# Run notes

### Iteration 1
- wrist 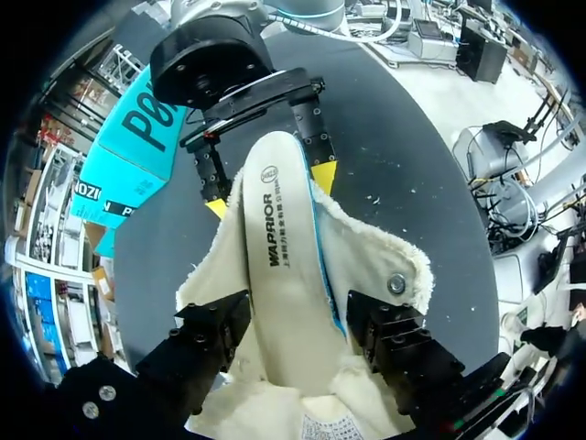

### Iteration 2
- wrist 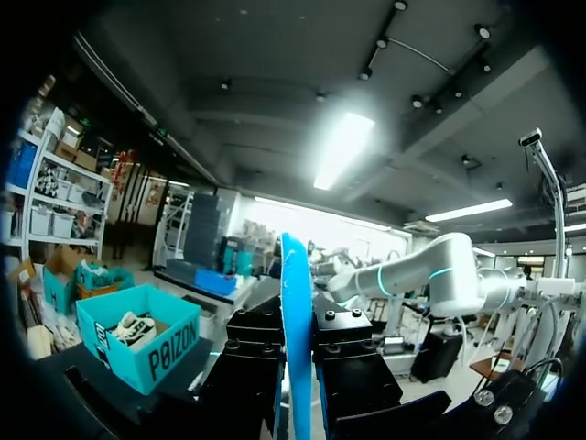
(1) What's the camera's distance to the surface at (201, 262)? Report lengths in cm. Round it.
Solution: about 165 cm
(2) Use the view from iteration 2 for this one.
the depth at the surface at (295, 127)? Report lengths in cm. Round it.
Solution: about 236 cm
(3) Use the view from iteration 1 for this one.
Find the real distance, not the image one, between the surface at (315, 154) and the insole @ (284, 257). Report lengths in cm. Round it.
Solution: about 8 cm
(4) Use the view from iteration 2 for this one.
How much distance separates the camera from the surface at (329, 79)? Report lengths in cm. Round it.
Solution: about 157 cm
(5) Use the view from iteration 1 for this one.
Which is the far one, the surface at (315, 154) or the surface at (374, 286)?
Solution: the surface at (315, 154)
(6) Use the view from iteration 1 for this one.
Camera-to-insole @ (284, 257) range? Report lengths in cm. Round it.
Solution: about 12 cm
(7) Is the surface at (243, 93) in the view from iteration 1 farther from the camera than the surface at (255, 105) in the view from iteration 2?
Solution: no
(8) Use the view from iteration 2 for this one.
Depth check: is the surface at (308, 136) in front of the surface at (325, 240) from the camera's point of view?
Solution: yes
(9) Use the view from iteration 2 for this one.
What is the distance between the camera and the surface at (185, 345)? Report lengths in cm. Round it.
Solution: about 50 cm
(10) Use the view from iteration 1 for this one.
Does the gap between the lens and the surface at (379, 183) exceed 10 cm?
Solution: yes
